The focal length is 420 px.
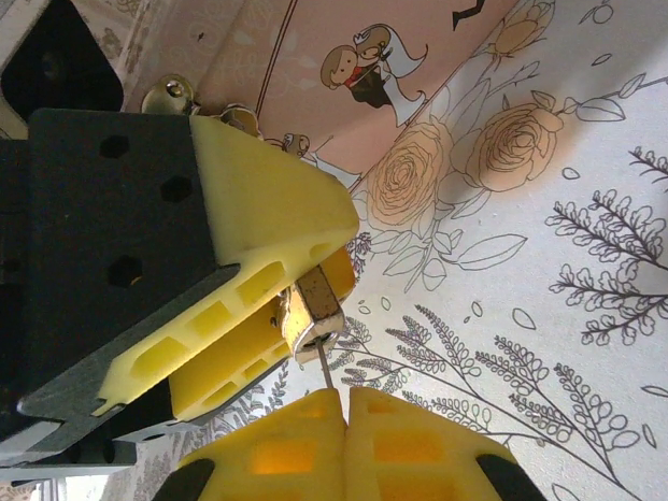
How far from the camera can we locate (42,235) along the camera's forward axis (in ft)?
0.20

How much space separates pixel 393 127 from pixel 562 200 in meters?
0.07

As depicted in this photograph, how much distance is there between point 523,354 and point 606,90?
65 mm

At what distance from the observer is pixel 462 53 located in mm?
137

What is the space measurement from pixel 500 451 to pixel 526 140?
8.1cm

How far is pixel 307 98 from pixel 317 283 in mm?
70

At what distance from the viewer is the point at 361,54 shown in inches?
5.01

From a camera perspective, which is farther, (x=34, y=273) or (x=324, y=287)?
(x=324, y=287)

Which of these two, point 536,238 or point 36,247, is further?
point 536,238

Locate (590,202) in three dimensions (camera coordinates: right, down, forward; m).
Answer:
(0.058, -0.011, 0.094)

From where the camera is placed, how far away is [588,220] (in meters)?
0.09

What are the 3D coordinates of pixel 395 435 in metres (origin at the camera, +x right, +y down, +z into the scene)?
(0.010, 0.032, 0.071)

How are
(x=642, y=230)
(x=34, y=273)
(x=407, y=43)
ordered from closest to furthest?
(x=34, y=273) → (x=642, y=230) → (x=407, y=43)

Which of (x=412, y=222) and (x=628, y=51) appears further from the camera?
(x=412, y=222)

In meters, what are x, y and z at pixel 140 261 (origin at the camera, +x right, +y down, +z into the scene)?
(-0.028, 0.002, 0.061)

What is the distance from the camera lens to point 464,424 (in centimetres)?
10.4

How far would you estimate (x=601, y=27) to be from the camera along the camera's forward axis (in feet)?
0.34

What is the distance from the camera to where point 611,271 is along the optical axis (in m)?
0.09

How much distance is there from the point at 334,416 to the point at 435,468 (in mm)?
21

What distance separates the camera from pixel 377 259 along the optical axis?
146 mm

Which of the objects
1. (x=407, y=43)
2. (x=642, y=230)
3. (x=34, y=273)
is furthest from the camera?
(x=407, y=43)

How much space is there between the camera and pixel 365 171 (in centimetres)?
16.6

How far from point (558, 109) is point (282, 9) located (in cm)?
7.6
